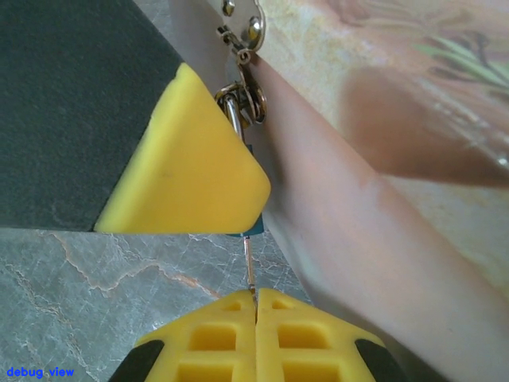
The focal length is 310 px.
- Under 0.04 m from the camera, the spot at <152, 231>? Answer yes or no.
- No.
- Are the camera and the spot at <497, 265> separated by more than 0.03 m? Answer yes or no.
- Yes.
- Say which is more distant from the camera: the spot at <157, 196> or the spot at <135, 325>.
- The spot at <135, 325>.
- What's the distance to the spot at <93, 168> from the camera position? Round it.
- 0.05 m.
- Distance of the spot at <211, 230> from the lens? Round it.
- 0.07 m.
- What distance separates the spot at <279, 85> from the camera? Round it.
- 0.07 m.
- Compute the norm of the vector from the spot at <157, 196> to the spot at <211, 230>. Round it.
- 0.02 m.
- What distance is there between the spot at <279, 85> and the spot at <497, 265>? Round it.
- 0.06 m.
